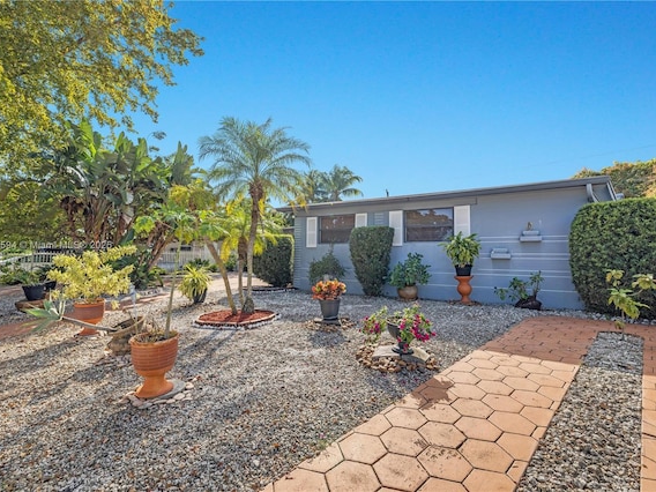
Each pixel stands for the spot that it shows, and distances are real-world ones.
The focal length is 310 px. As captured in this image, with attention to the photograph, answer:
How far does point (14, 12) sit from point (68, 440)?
819 centimetres

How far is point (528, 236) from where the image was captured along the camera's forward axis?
792 centimetres

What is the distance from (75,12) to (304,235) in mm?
7937

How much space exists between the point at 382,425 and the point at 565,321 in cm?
570

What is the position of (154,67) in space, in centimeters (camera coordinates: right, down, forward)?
(-497, -512, 906)

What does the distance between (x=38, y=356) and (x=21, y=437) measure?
2.64m

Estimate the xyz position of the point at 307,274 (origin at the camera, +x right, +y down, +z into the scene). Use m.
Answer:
(-0.71, 1.03, 11.30)

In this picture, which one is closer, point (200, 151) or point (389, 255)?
point (200, 151)

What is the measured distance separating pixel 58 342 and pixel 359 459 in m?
5.61

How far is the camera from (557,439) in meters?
2.30

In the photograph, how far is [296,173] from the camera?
24.4 ft

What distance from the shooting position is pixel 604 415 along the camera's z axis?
8.54 ft

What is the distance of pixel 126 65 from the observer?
8.22 meters

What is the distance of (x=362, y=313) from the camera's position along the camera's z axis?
281 inches

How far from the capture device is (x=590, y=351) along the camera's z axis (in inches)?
168

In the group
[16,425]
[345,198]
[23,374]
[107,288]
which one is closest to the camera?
[16,425]

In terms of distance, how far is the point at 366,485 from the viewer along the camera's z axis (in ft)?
6.16

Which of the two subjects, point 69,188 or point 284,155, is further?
point 69,188

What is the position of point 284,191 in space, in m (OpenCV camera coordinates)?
(-1.01, -1.29, 7.37)

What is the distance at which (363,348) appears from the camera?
4.53 meters

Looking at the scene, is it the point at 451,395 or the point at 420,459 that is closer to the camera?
the point at 420,459

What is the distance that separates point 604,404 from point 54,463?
14.5 ft

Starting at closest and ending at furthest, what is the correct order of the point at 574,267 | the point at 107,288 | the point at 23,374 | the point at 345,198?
1. the point at 23,374
2. the point at 107,288
3. the point at 574,267
4. the point at 345,198
